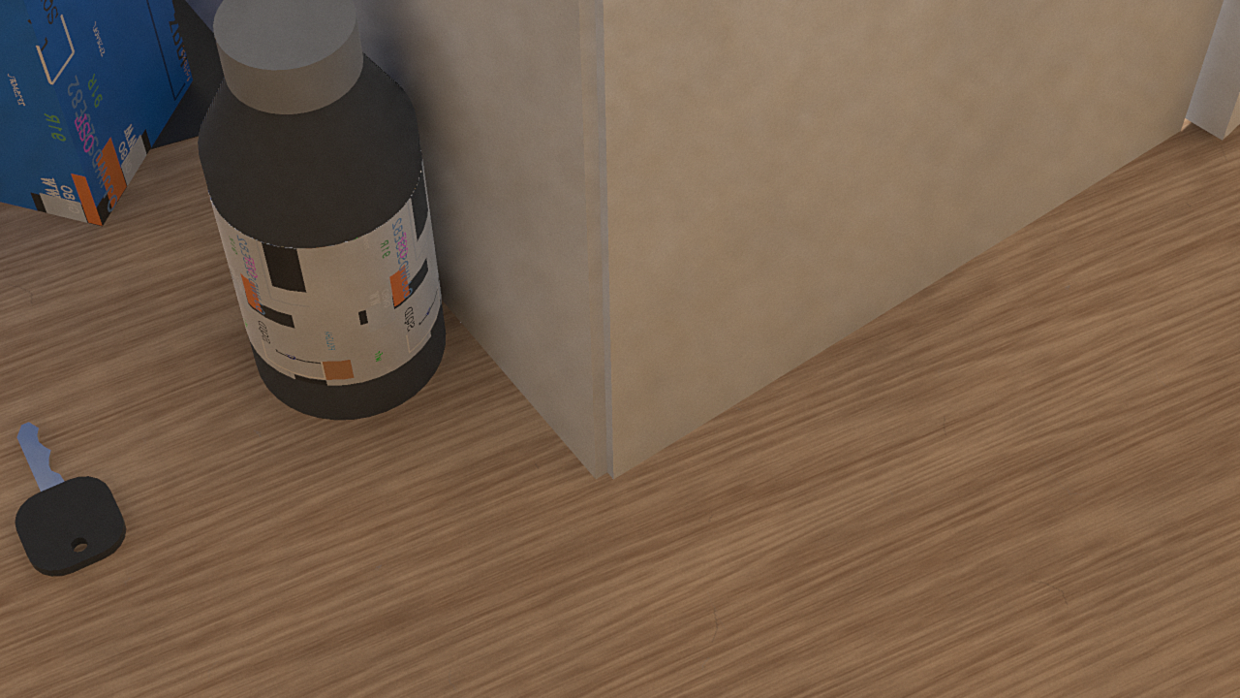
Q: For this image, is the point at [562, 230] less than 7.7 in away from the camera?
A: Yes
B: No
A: B
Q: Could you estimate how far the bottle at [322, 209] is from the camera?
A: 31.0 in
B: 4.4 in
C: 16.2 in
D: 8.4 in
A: C
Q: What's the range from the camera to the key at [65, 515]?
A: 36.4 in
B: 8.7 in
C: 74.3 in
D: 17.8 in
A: D
